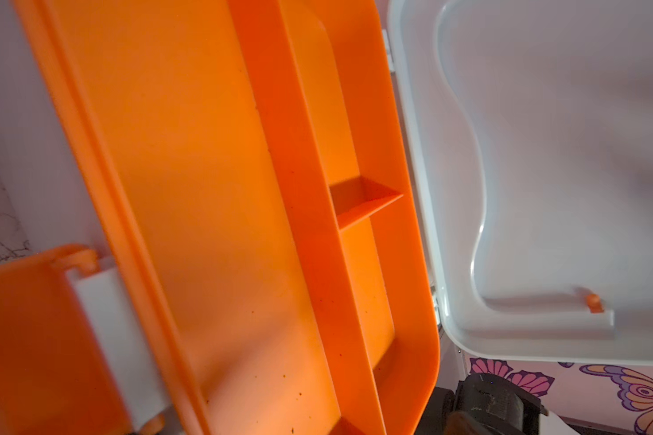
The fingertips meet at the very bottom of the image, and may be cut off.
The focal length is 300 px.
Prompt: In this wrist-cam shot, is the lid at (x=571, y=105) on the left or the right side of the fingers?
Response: Right.

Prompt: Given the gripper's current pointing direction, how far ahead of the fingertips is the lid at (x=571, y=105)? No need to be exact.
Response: 4 inches.

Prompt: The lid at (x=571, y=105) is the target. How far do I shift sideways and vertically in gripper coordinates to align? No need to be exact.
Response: Right 5 inches, up 3 inches.

